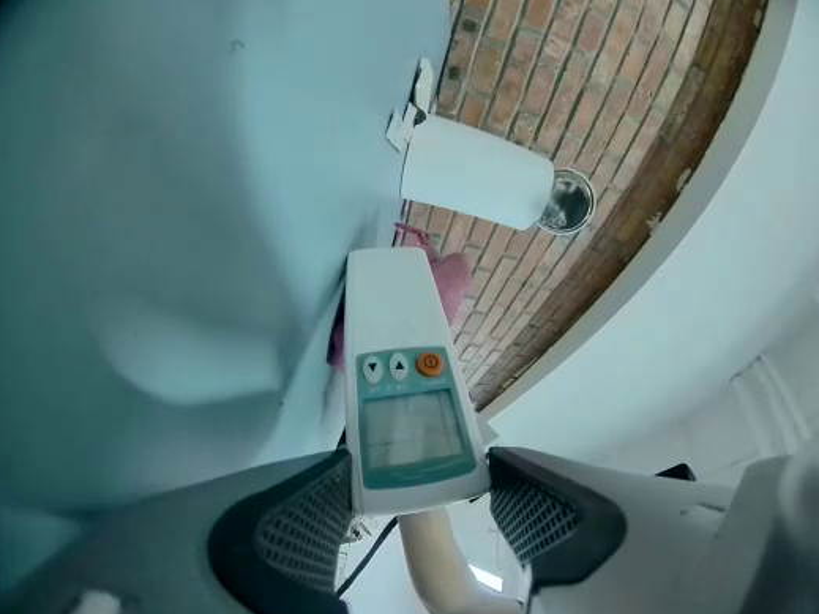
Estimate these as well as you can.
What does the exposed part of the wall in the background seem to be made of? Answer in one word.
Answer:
Brick
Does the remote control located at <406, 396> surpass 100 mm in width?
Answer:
no
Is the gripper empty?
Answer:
No, it is holding a white device with a small screen.
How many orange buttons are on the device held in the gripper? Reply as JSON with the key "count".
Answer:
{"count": 1}
